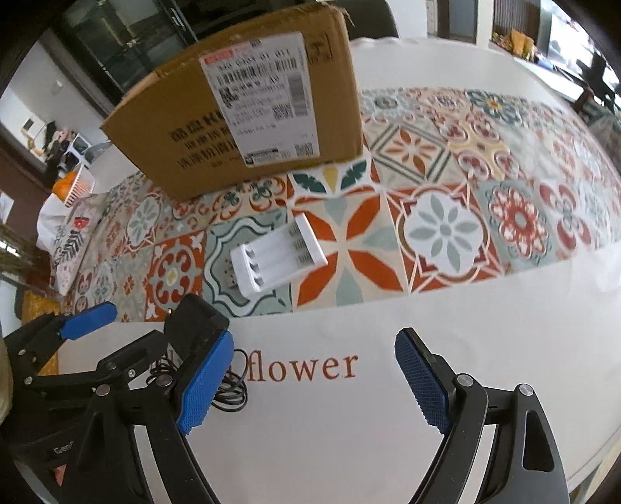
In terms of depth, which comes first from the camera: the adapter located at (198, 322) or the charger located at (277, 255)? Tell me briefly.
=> Should be the adapter.
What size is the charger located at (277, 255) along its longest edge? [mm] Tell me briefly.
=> Approximately 73 mm.
